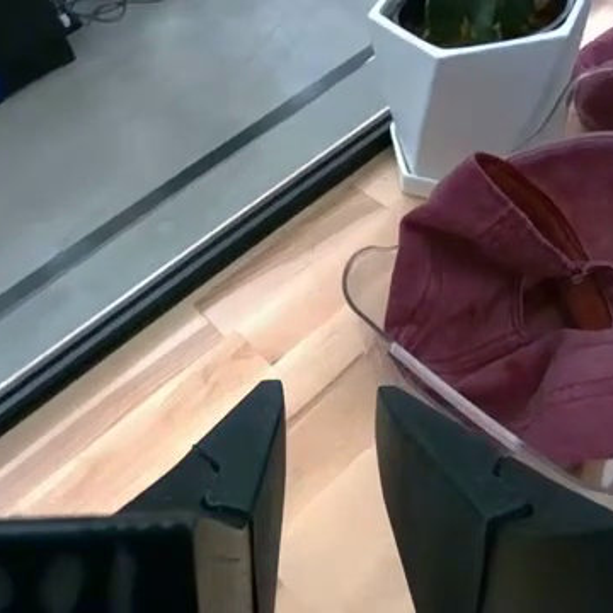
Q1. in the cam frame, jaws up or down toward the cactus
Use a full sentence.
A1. Per the wrist feed, pointing the jaws at the cactus needs a move up.

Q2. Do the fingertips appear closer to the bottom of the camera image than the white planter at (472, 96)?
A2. Yes.

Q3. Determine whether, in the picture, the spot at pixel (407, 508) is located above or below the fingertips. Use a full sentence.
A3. In the picture, the spot at pixel (407, 508) is below the fingertips.

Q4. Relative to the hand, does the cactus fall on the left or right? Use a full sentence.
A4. To grasp the cactus, the jaws have to slide right.

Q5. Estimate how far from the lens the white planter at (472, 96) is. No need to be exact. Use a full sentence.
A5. Looking through the camera, the white planter at (472, 96) is about 35 cm away.

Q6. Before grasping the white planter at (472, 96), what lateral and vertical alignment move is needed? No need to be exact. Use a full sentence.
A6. To center the white planter at (472, 96) on the tool axis, the gripper moves 11 cm right and 7 cm up.

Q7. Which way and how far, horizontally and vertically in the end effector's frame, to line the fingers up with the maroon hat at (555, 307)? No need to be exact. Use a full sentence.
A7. To center the maroon hat at (555, 307) on the tool axis, the gripper moves 13 cm right and 4 cm down.

